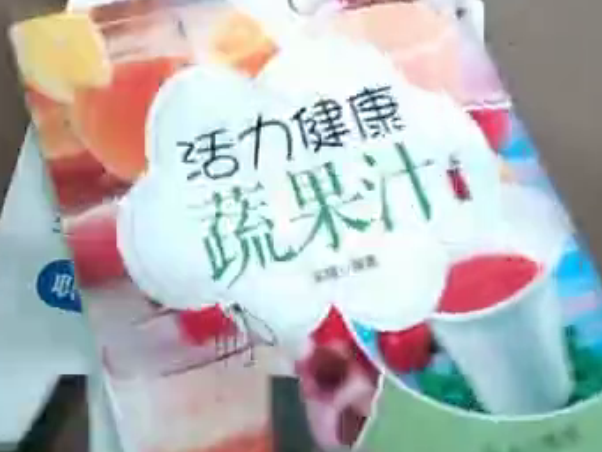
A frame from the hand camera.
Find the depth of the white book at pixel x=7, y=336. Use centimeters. 21.8 centimeters
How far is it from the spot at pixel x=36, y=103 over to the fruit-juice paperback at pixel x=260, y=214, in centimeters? 9.3 centimeters
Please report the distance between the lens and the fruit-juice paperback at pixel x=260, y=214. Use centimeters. 24.9 centimeters
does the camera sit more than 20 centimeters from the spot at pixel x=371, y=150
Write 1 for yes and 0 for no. 1
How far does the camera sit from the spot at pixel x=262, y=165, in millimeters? 255 millimeters
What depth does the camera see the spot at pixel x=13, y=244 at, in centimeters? 22.8 centimeters
